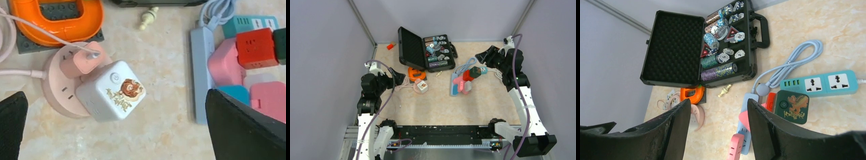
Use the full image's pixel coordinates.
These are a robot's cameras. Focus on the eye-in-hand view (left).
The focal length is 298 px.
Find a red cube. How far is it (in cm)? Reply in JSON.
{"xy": [255, 48], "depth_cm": 52.5}
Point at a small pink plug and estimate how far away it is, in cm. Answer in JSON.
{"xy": [81, 59], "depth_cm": 34.8}
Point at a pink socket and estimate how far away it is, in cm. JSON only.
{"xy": [56, 89], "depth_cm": 36.8}
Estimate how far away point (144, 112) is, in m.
0.464
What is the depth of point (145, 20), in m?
0.492
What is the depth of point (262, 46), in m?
0.519
